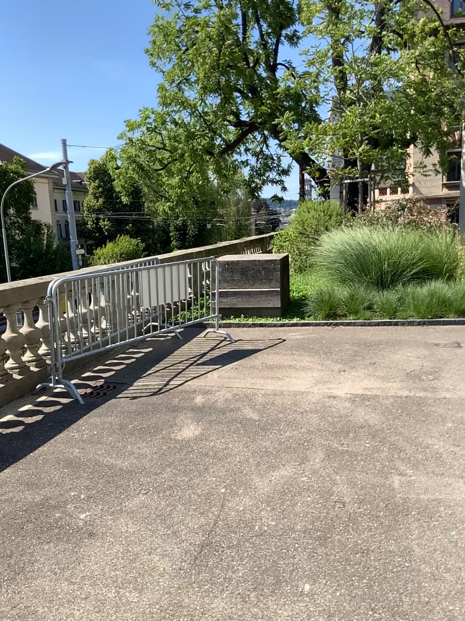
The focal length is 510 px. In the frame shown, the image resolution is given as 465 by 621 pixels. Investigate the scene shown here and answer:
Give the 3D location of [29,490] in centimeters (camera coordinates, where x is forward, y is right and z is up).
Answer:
(316, -124, -114)

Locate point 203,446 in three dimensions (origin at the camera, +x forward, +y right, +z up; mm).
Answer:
(3617, -197, -1001)

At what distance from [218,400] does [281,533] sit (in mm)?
2062

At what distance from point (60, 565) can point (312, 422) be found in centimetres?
206

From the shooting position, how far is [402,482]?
292cm

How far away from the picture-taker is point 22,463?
354 centimetres

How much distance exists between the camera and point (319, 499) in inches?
111

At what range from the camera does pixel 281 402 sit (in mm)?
4340

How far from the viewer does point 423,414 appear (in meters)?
3.82

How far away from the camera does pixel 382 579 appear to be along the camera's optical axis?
7.10 feet

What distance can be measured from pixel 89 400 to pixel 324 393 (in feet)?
7.02

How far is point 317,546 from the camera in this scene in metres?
2.42

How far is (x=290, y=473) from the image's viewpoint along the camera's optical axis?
10.3ft

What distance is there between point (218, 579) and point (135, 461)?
4.49ft

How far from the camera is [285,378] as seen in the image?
4.99 metres

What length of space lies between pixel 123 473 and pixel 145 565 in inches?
39.4

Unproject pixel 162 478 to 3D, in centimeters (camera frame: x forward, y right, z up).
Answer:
(320, -43, -108)
